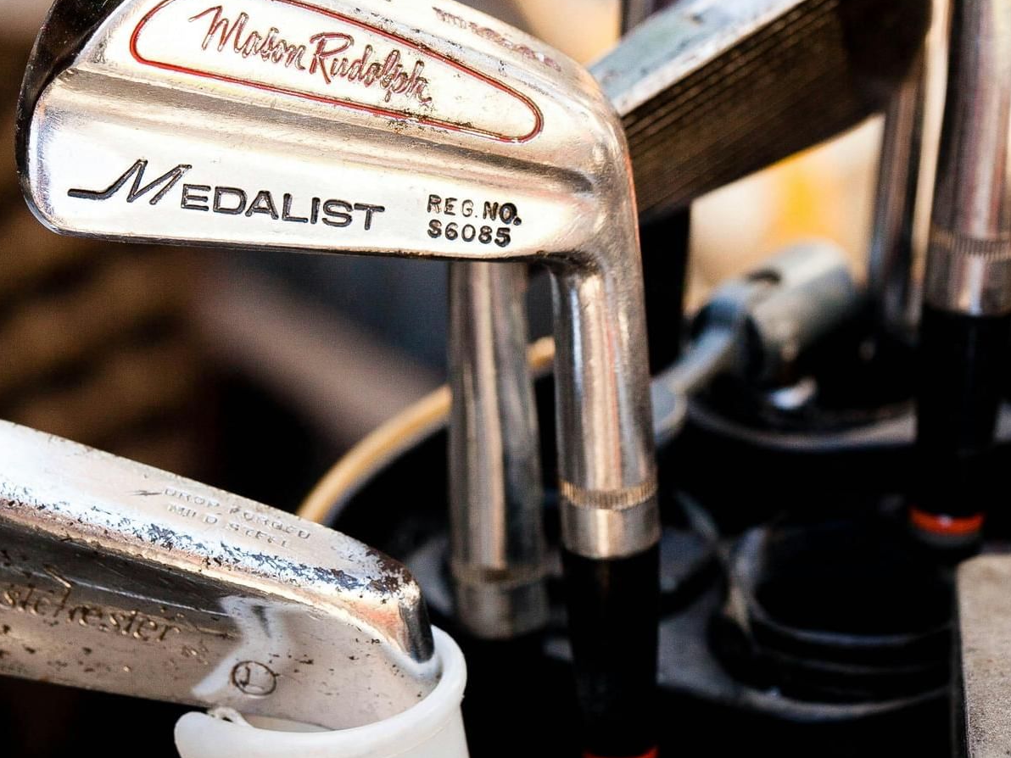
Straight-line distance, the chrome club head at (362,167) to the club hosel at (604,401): 56 millimetres.
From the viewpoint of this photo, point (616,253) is 363 millimetres away.
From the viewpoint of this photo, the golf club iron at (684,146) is 395 millimetres away.
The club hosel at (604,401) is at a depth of 370 millimetres.
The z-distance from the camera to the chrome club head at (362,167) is 338 millimetres.
